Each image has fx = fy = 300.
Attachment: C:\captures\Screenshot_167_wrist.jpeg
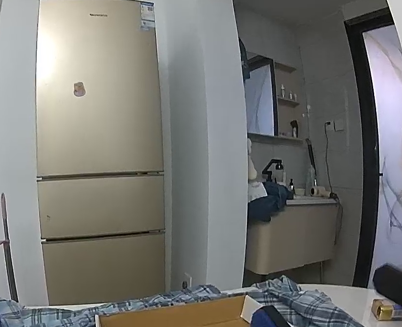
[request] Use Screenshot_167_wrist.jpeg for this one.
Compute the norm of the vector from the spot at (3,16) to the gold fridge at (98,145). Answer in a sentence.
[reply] The vector from the spot at (3,16) to the gold fridge at (98,145) has a length of 115 cm.
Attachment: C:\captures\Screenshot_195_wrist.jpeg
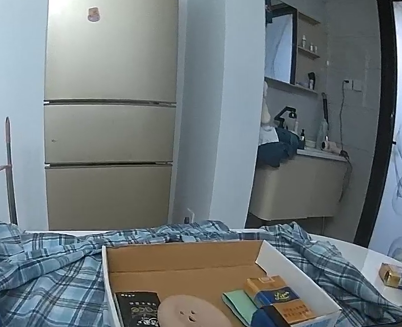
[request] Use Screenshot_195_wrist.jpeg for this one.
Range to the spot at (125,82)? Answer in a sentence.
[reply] The z-distance from the camera to the spot at (125,82) is 112 cm.
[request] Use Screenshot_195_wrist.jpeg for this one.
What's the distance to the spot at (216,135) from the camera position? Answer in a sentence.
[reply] Along the camera's viewing axis, the spot at (216,135) is 147 cm out.
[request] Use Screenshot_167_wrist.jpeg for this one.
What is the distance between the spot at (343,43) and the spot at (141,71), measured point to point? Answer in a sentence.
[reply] Taking depth into account, the spot at (343,43) and the spot at (141,71) are 169 cm apart.
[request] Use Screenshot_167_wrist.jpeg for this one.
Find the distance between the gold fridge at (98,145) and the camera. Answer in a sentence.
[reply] Along the camera's viewing axis, the gold fridge at (98,145) is 114 cm out.
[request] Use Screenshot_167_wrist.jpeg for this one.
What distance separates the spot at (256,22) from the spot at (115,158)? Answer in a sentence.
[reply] Measured point to point, the spot at (256,22) and the spot at (115,158) are 175 cm apart.
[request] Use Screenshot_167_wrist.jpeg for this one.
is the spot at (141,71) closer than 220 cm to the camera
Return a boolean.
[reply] true
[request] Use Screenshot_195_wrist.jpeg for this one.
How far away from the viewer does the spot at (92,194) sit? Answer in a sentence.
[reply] Seen from the camera, the spot at (92,194) lies at a depth of 114 cm.
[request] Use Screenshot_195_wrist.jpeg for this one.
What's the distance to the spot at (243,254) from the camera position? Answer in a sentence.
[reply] The estimated depth of the spot at (243,254) from the camera is 43 cm.
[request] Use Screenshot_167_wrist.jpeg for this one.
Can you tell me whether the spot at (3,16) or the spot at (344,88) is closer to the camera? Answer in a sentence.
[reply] Of the spot at (3,16) and the spot at (344,88), nearest the camera position is the spot at (3,16).
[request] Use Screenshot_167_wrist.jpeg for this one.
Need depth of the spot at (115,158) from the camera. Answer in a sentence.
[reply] Relative to the camera, the spot at (115,158) sits at a depth of 117 cm.
